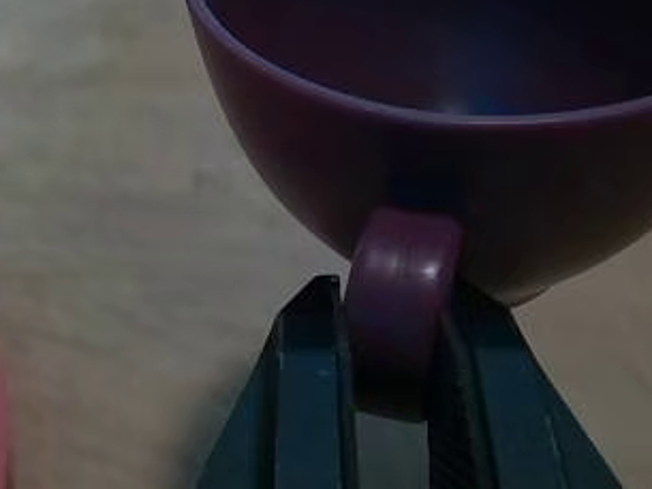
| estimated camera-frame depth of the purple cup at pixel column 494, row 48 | 169 millimetres |
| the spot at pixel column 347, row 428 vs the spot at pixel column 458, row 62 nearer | the spot at pixel column 347, row 428 |
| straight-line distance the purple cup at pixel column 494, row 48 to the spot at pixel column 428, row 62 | 13 millimetres |
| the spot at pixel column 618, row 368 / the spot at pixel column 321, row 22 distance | 120 millimetres |
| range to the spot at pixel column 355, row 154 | 100 millimetres |
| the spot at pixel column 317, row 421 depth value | 78 millimetres |
